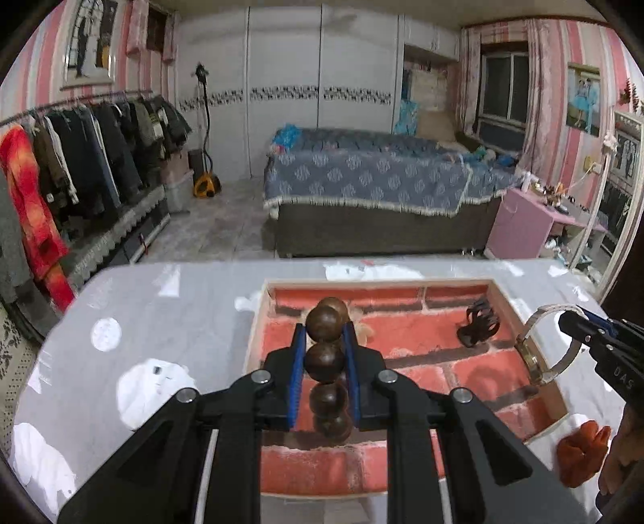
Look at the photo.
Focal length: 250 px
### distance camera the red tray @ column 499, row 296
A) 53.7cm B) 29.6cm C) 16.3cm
B

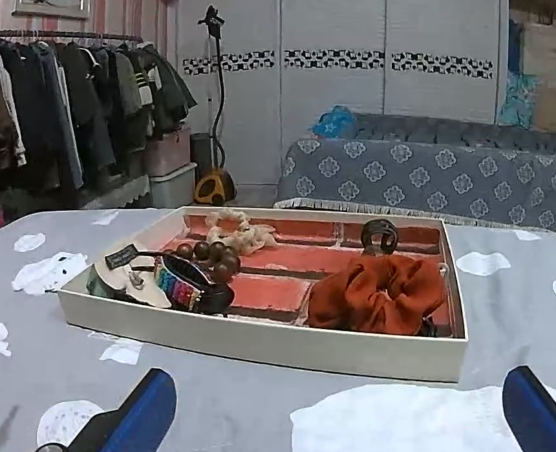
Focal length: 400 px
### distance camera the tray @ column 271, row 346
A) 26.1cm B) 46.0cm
A

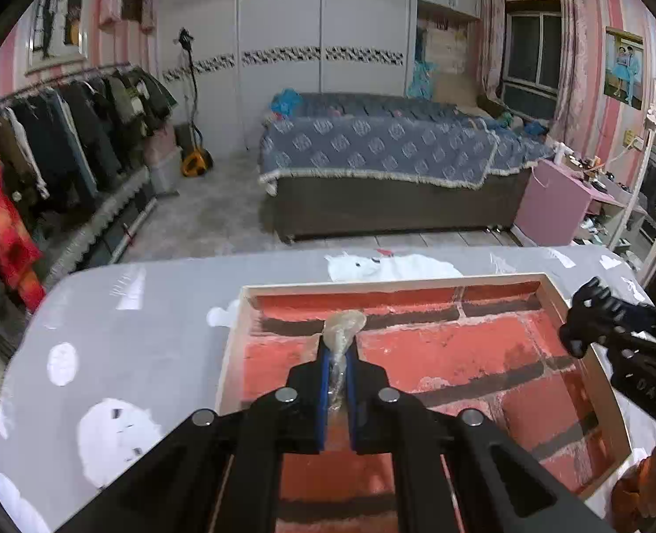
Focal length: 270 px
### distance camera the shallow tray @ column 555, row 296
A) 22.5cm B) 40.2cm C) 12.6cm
A

